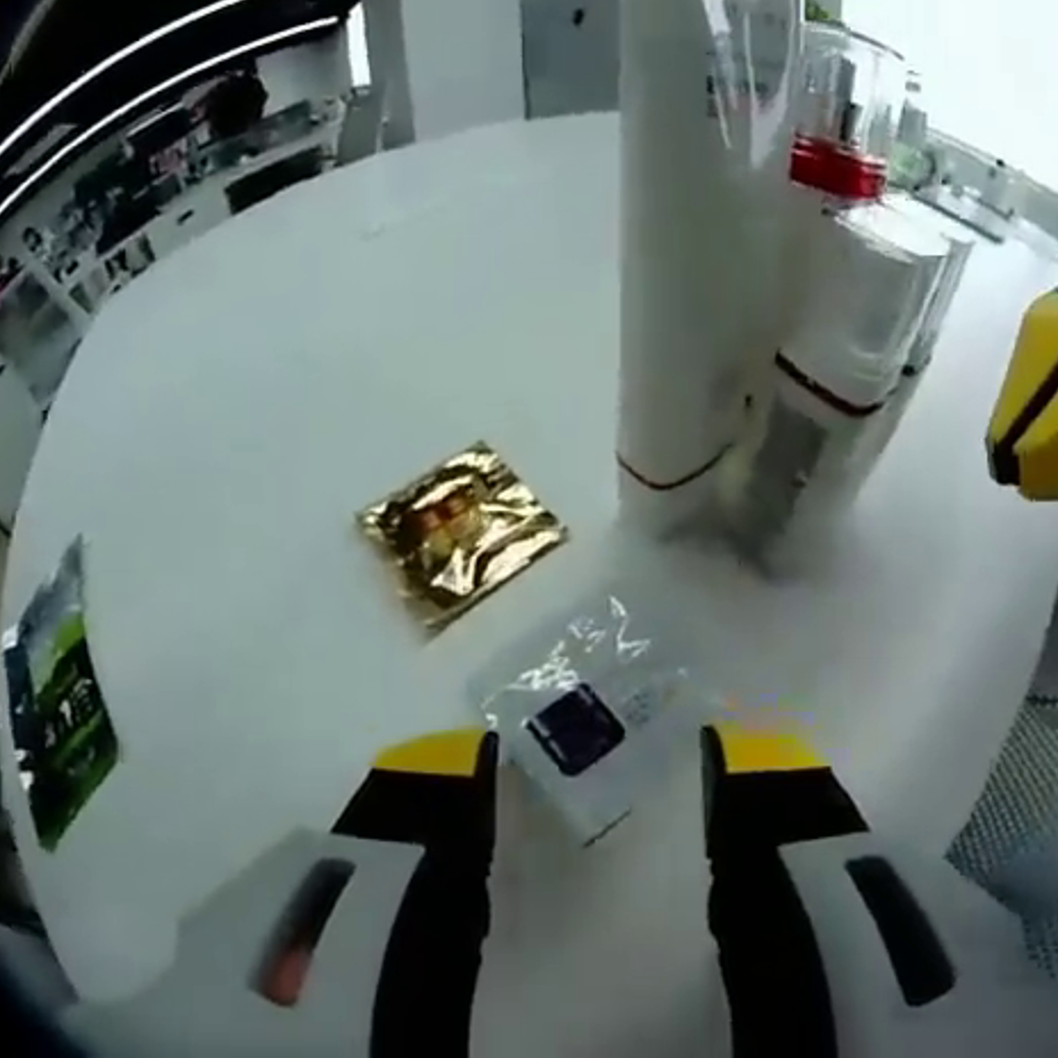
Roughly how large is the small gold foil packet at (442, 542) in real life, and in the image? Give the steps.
Physical size ≈ 6.0 cm
Endpoints: (396, 573), (527, 486)
Size in the image = √((527 - 396)² + (573 - 486)²) = 157 px
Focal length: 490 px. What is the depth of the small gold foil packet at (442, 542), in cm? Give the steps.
Depth = focal length · physical size / size in the image = 490 · 6.0 / 157 = 18.7 cm
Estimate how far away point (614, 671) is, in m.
0.146
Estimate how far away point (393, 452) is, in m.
0.200
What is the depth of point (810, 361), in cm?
10.0
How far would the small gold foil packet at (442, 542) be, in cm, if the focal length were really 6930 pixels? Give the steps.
Depth = focal length · physical size / size in the image = 6930 · 6.0 / 157 = 264.8 cm
